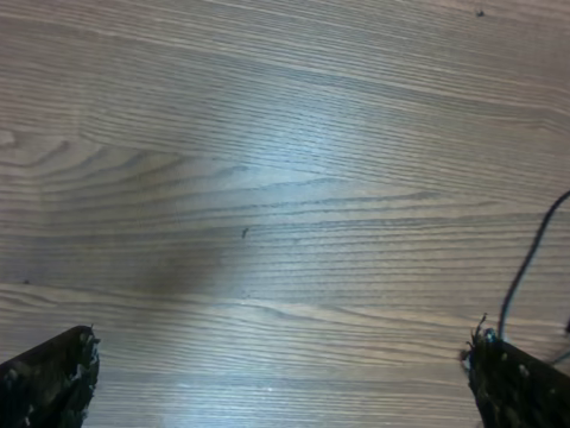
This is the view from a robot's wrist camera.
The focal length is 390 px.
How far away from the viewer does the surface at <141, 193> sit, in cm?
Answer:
32.9cm.
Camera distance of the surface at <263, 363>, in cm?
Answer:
35.8cm.
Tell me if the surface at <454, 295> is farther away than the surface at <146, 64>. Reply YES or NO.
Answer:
YES.
